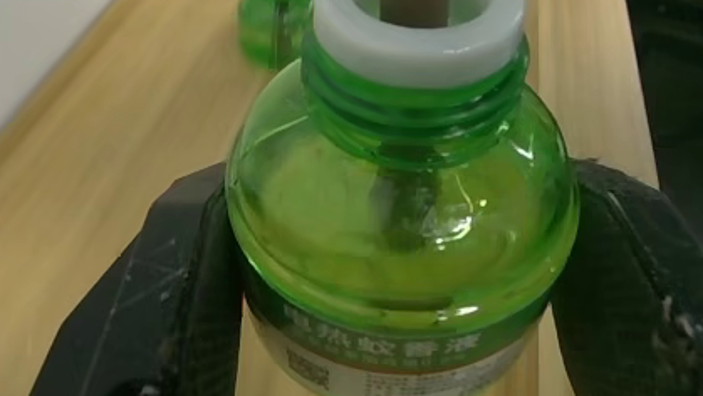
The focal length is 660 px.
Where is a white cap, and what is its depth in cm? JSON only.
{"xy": [453, 56], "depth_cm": 6.1}
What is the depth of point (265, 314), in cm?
7.8
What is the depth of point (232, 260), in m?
0.08
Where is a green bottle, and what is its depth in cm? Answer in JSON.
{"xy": [405, 190], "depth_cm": 6.9}
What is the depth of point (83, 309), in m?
0.06
